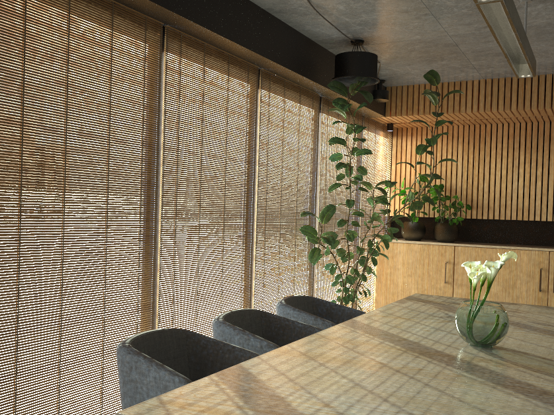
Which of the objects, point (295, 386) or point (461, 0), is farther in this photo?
point (461, 0)

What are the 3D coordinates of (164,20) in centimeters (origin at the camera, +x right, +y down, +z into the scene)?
(-85, -141, 442)

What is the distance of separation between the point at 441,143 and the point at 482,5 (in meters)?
5.97

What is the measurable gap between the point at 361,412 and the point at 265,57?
3948 millimetres

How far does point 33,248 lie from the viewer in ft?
11.5

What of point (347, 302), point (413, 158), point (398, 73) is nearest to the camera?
point (347, 302)

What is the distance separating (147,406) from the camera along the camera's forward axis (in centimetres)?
212

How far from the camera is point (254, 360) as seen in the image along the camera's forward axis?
2836 mm

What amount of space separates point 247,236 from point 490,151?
4.79 meters

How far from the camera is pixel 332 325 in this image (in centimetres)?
437

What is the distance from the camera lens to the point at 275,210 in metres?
6.17

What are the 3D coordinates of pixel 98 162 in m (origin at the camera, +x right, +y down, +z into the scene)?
(-1.21, -0.30, 3.96)

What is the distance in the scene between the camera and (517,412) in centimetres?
221

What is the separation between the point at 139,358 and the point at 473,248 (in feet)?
21.1

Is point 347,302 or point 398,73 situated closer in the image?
point 347,302

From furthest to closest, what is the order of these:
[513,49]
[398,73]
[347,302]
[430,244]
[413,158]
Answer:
[413,158]
[430,244]
[398,73]
[347,302]
[513,49]

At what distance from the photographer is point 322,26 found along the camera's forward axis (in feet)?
19.2

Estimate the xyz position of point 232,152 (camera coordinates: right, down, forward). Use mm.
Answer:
(-410, -504, 5426)

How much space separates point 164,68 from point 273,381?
288 cm

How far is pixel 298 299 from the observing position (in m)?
4.97

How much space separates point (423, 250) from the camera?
8.71 m

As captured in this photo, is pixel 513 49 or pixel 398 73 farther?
pixel 398 73

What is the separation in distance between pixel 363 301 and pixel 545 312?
13.6ft
